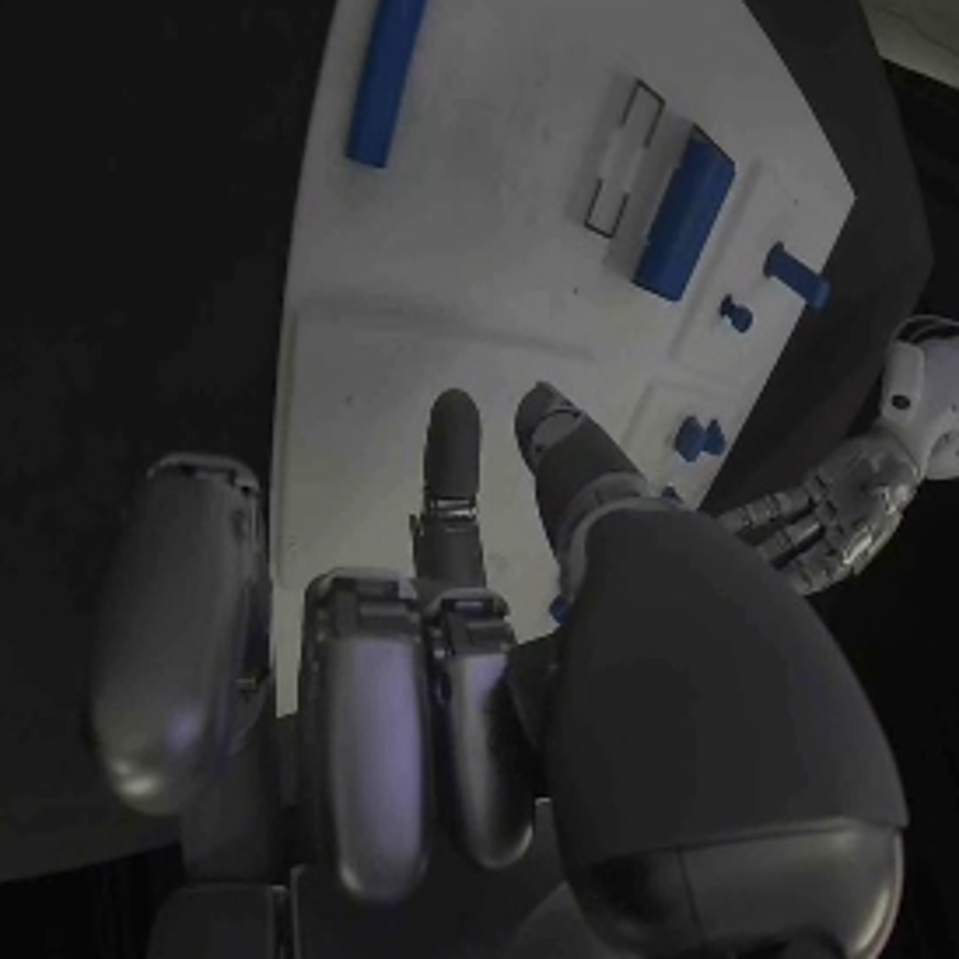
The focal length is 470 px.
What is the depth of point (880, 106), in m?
0.258
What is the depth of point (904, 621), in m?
0.847
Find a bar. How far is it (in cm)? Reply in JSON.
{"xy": [386, 64], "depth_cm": 10.8}
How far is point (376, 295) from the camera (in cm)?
16.5
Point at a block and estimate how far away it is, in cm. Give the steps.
Location: (680, 211)
Edges: (653, 293), (716, 145)
Size in pixels = √((716 - 653)² + (293 - 145)²) = 161 px
Actual size ≈ 6.4 cm
Distance = focal length × actual size / size in pixels = 470 × 6.4 / 161 = 18.7 cm
